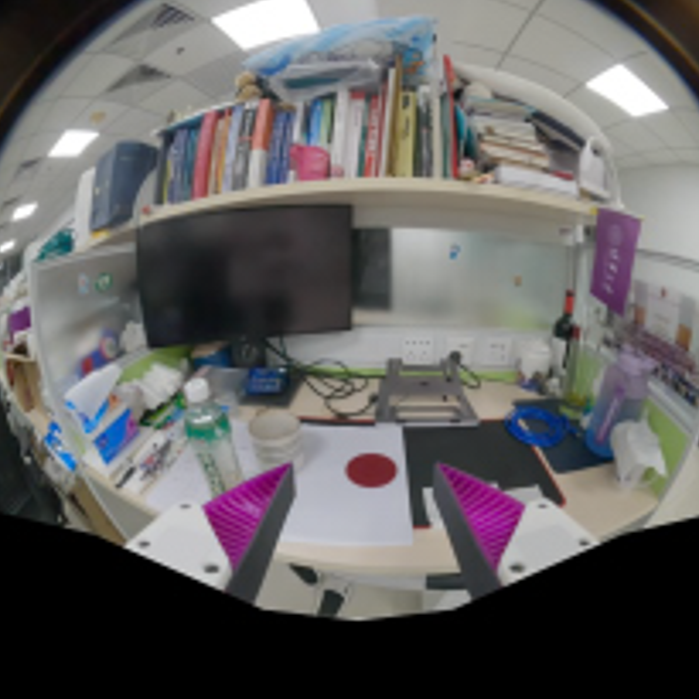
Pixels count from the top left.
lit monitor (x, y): Not in this picture
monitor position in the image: [247, 274]
